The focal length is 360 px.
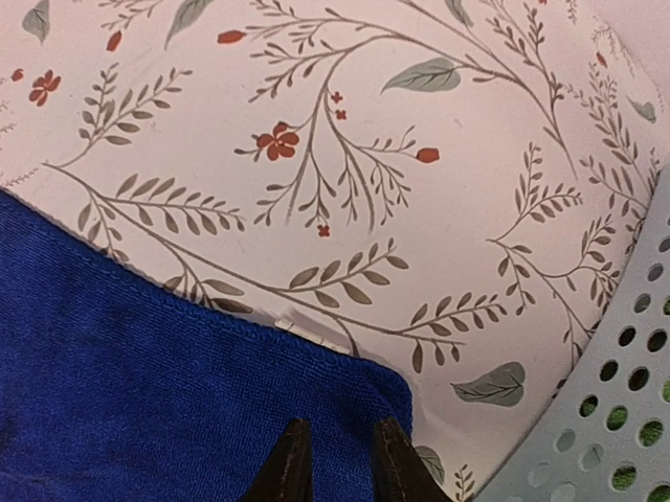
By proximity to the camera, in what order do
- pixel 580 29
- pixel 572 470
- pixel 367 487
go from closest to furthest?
pixel 572 470
pixel 367 487
pixel 580 29

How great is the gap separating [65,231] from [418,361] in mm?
133

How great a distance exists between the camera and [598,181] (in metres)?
0.126

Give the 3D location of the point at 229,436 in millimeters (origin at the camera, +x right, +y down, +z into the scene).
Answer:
(-36, 64, 106)

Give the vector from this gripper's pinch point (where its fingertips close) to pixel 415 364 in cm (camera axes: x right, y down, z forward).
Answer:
(2.5, -1.3, 2.1)

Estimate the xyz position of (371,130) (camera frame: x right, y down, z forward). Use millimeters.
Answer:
(12, -40, 116)

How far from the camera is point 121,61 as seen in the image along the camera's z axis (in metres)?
0.107

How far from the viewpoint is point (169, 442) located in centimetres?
10.3

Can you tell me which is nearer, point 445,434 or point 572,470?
point 572,470

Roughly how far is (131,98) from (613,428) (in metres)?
0.200

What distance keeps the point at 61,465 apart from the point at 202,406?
77 millimetres

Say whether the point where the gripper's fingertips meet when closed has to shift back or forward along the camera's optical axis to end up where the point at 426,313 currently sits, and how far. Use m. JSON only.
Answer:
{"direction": "forward", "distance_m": 0.022}

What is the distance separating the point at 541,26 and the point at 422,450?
191mm

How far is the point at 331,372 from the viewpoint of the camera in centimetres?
10.9

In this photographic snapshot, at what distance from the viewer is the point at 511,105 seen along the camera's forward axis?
122mm

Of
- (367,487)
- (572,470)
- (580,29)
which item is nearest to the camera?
(572,470)

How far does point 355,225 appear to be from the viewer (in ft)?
0.373

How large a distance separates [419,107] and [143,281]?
0.112 metres

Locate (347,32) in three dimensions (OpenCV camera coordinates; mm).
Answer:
(4, -80, 116)

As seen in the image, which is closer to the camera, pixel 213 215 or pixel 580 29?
pixel 213 215

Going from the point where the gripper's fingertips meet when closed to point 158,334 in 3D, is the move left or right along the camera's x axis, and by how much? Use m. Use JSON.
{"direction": "left", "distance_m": 0.060}

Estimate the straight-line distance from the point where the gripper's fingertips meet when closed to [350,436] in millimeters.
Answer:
20

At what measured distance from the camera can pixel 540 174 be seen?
0.122 m

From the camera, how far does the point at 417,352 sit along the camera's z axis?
0.375 ft

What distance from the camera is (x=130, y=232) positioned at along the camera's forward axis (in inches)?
4.18

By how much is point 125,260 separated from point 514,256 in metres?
0.137
